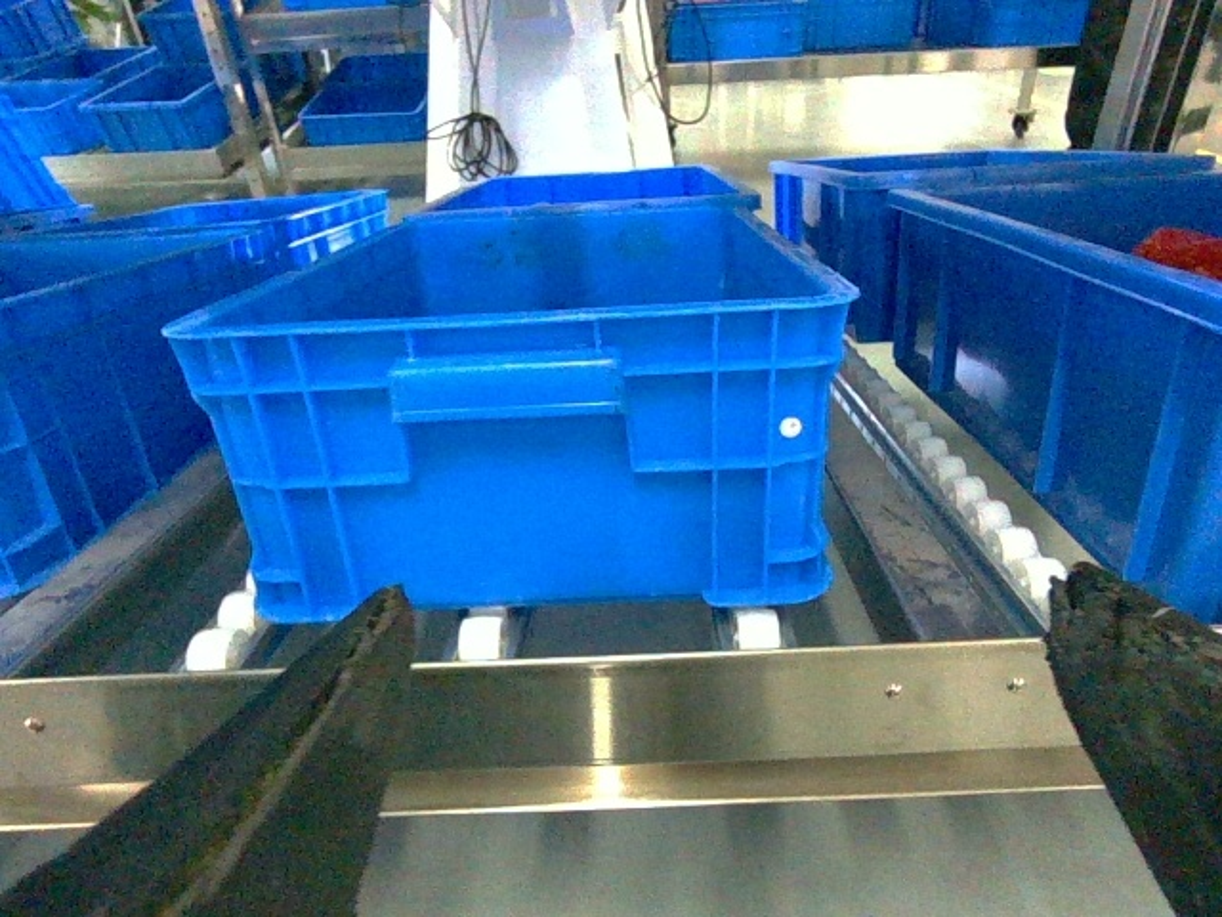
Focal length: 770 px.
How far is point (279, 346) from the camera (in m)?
0.344
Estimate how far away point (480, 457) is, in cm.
36.9
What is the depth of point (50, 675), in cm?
38.9
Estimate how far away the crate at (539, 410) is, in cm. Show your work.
Physical size ≈ 29.3 cm
Edge pixels: (214, 423), (826, 399)
Size in pixels = √((826 − 214)² + (423 − 399)²) = 612 px
Distance = focal length × physical size ÷ size in pixels = 770 × 29.3 ÷ 612 = 36.9 cm
